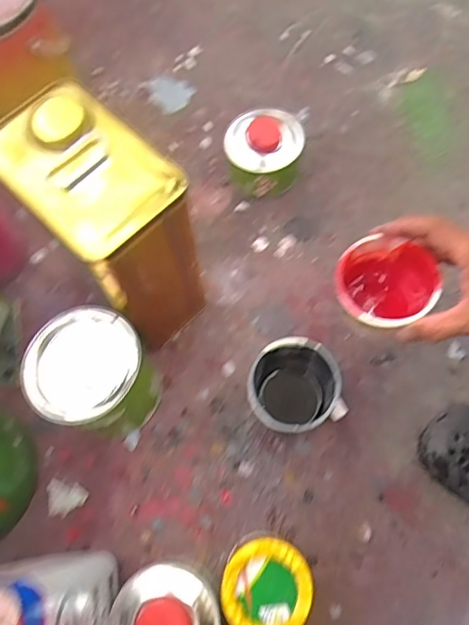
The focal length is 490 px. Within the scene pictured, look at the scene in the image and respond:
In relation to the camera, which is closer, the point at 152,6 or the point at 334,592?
the point at 334,592

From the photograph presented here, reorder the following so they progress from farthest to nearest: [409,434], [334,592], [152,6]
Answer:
[152,6]
[409,434]
[334,592]

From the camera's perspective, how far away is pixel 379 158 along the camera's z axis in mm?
710

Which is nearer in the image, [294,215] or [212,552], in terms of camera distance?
[212,552]

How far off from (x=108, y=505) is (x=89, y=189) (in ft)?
1.130

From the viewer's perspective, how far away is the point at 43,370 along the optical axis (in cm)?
47.4

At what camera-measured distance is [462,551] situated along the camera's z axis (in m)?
0.516

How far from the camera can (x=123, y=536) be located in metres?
0.535

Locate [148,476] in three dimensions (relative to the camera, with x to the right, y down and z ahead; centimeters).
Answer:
(-9.7, 18.4, 55.5)

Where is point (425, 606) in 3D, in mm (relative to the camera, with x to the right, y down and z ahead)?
(194, 299, 502)

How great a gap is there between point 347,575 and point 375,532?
0.052 meters

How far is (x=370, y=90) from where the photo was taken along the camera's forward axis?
754 mm

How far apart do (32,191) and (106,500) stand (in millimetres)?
340

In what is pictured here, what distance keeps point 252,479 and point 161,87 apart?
600 millimetres

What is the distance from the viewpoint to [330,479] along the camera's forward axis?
549mm

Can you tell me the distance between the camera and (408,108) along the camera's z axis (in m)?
0.736

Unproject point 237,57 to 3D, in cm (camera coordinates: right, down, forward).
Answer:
(0.5, -41.5, 80.4)

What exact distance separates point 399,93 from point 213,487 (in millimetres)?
624

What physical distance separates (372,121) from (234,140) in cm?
22.3

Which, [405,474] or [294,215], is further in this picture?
[294,215]

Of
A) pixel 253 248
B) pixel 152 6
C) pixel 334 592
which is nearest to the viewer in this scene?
pixel 334 592

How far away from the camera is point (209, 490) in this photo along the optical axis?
555mm

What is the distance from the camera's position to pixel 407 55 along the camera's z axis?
2.514ft
